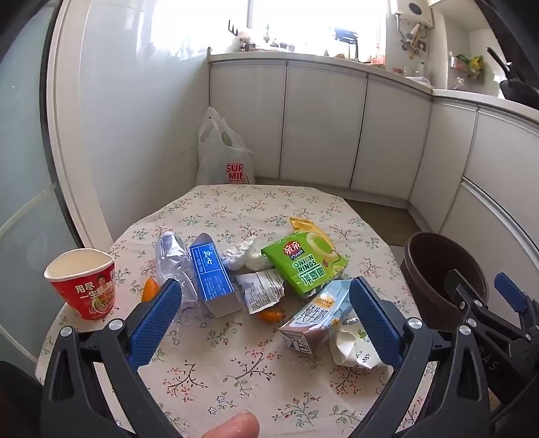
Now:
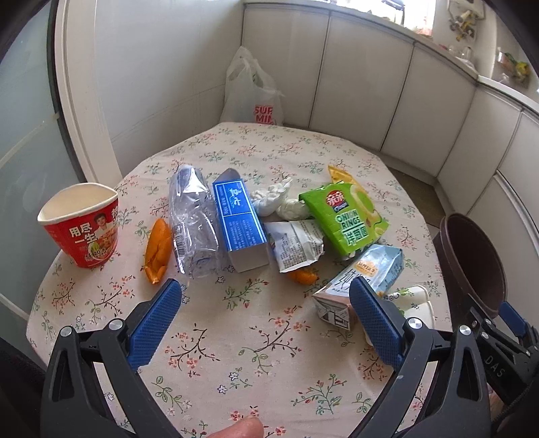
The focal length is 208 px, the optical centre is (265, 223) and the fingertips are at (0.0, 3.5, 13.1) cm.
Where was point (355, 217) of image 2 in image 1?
[311, 261]
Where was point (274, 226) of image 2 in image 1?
[243, 277]
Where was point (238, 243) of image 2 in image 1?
[212, 294]
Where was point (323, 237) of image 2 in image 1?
[284, 281]
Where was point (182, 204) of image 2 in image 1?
[167, 265]
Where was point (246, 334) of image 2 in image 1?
[227, 365]
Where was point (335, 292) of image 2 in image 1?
[297, 324]
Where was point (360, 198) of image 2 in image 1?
[317, 244]
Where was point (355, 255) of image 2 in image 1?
[316, 292]
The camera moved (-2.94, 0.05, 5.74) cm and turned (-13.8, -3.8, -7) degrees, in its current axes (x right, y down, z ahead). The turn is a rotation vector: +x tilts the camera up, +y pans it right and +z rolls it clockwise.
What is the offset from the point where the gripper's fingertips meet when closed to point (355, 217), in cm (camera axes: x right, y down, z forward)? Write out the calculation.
Same point in image 1: (311, 261)
Lens distortion: too large to triangulate
Depth by eye ≈ 25.5 cm
Right of the camera ≈ 11.8 cm
Down from the camera ≈ -0.7 cm
From the fingertips = (right, down, depth) - fingertips = (11.8, -0.7, 25.5) - (0.0, 3.5, 13.1) = (11.8, -4.2, 12.4) cm
Between the fingers? no
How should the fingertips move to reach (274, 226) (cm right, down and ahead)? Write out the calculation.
Same point in image 1: (243, 277)
Lens distortion: small
Corrected for the turn = (243, 277) rotated by (13.8, 3.8, 7) degrees = (254, 224)
Parallax in x = 254 - 274 = -20 px
Pixels from centre = 254 - 265 = -11 px
Depth = (focal length · move right - pixels from centre · move ahead) / parallax = (208 · (-2.94) - (-11) · 5.74) / (-20) = (-611.52 - (-63.14)) / (-20) = -548.38 / (-20) = 27.4 cm
Right of the camera = (x - centre x) · depth / focal length = (274 - 265) · 27.4 / 208 = 1.2 cm
Down from the camera = (y - centre y) · depth / focal length = (226 - 223) · 27.4 / 208 = 0.4 cm
From the fingertips = (right, down, depth) - fingertips = (1.2, 0.4, 27.4) - (0.0, 3.5, 13.1) = (1.2, -3.1, 14.3) cm
Between the fingers? no
